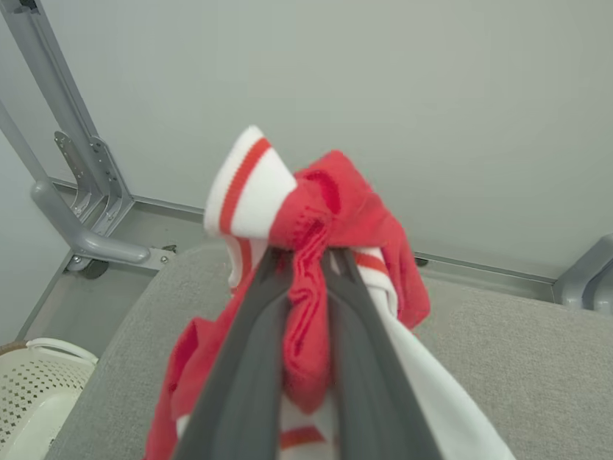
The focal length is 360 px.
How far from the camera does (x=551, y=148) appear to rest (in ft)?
1.671

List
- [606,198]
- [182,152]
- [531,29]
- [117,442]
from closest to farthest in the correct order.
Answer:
1. [117,442]
2. [531,29]
3. [606,198]
4. [182,152]

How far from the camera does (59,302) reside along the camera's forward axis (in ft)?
2.086

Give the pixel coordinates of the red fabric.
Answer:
[333, 207]

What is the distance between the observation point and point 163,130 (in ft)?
2.131

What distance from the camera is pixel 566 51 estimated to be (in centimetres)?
41.1

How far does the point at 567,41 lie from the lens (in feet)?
1.321

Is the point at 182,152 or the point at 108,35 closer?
the point at 108,35

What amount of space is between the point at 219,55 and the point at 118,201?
0.429m

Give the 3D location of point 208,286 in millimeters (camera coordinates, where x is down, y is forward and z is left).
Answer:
(58, 367, 100)

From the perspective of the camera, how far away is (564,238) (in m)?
0.635

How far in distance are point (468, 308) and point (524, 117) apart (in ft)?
0.952

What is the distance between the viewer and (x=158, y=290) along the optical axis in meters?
0.371

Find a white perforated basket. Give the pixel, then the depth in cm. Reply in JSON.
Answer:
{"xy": [2, 413], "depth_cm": 48.1}

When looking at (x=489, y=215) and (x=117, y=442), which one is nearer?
(x=117, y=442)

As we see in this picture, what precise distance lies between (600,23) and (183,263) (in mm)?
535

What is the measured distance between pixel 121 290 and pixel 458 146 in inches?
24.82

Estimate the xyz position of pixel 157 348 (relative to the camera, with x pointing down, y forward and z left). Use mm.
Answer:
(107, 326, 135)

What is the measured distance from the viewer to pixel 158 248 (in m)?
0.708
